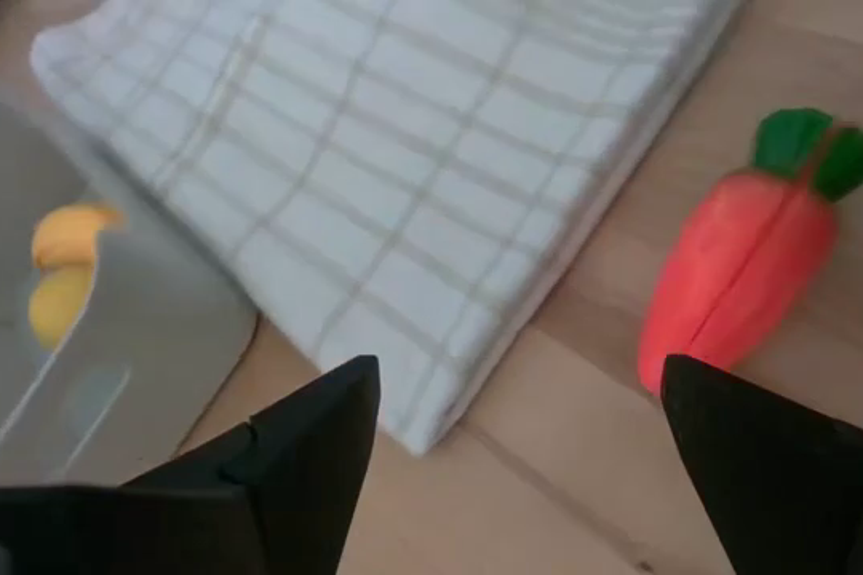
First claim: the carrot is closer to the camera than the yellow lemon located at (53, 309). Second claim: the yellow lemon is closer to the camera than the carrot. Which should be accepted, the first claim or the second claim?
The first claim

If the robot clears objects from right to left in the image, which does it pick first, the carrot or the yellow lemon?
The carrot

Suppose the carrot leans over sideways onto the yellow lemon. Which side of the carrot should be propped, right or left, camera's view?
Left

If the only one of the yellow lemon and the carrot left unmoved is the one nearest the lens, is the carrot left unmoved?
Yes

